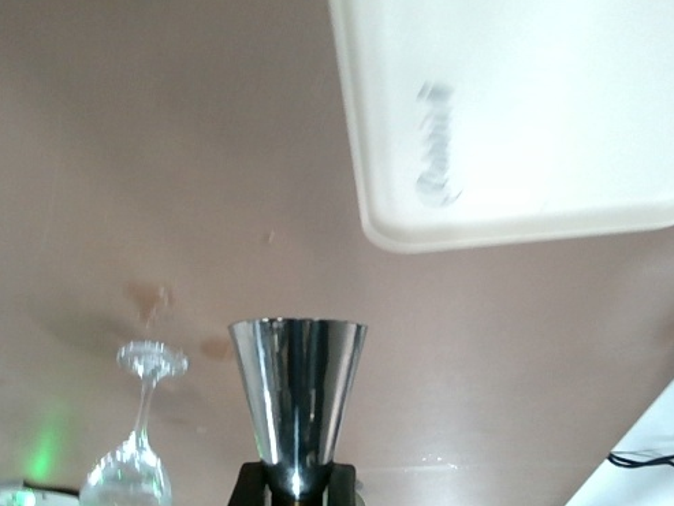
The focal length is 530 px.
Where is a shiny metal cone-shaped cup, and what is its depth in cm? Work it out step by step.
Position in the image: (295, 363)
Opposite edges: (298, 319), (298, 499)
Size in the image = 499 - 319 = 180 px
Real size ~ 4.8 cm
Depth = focal length * real size / size in the image = 530 * 4.8 / 180 = 14.1 cm
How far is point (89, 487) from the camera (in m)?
0.45
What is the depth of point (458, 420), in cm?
67.3
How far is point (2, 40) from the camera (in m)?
0.25
